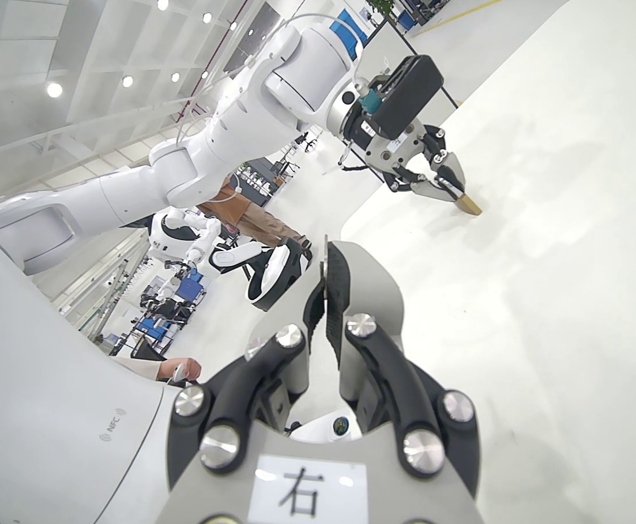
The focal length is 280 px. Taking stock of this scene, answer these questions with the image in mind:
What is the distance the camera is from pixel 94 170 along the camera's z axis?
4330 mm

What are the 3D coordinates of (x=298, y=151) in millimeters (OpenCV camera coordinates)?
(-368, -2234, 5508)

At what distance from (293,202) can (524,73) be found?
423.9cm

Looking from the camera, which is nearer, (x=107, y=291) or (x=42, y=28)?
(x=42, y=28)

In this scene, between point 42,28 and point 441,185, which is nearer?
point 441,185

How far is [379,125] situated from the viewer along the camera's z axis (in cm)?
24.1

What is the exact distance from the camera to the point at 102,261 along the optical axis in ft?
14.692

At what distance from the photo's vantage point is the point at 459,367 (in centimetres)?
23.6

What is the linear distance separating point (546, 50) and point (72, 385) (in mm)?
809

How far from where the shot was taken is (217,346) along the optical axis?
3.327 meters

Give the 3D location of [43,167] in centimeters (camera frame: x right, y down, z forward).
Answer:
(-395.6, -137.6, 353.9)

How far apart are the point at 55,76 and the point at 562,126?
475.9 centimetres

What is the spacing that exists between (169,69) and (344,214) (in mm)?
4757

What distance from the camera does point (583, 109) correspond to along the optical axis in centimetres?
27.6

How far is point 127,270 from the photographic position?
15.406ft

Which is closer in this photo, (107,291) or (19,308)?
(19,308)

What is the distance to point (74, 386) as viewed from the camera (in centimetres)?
30.3

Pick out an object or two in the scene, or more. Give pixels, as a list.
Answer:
- key (326, 269)
